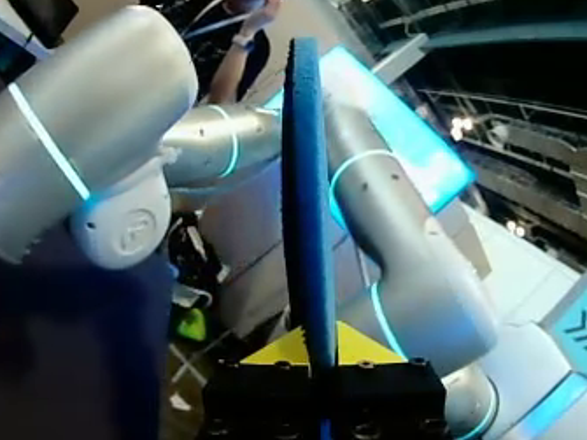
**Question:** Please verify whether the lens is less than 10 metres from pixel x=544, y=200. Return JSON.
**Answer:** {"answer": true}

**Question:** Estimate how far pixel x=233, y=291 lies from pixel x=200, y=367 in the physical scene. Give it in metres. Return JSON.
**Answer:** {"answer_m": 0.54}

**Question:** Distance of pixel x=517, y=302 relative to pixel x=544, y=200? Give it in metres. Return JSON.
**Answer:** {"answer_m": 4.36}

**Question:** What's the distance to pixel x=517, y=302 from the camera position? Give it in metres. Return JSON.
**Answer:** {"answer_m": 2.35}

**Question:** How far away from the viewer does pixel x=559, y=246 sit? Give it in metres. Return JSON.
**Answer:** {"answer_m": 5.59}

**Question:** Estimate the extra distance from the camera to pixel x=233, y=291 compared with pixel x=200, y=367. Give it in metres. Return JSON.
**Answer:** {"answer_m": 0.31}

